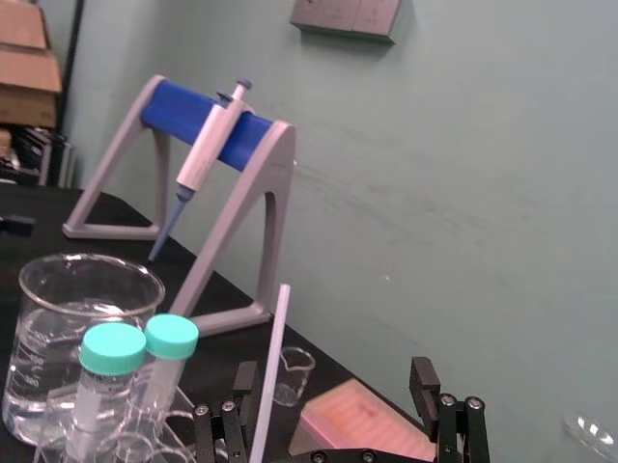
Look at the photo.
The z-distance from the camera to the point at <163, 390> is 25 cm.
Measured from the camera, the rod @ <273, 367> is 24 cm away.
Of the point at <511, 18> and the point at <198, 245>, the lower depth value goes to the point at <511, 18>.
